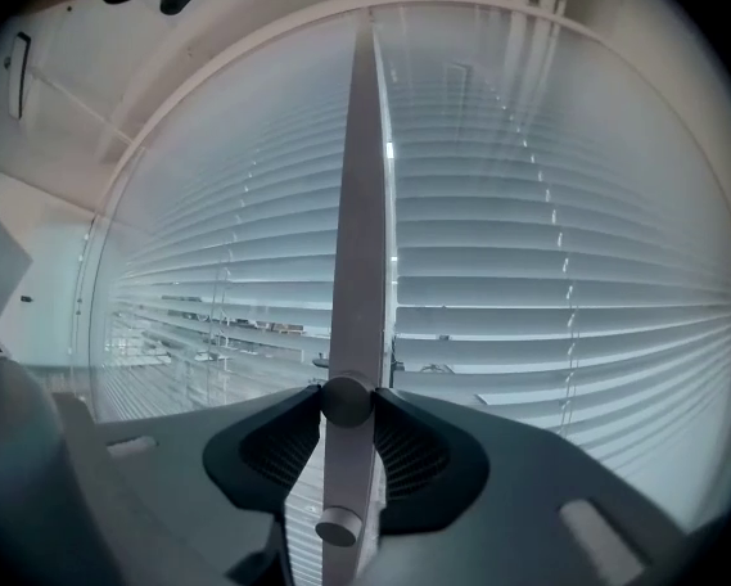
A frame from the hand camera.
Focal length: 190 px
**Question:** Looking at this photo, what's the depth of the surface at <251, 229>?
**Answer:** I'd estimate 20.3cm.

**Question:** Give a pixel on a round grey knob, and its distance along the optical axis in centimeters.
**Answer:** <346, 404>, 10.0cm

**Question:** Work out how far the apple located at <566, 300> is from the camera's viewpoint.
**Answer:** This image doesn't seem to have an apple in it.

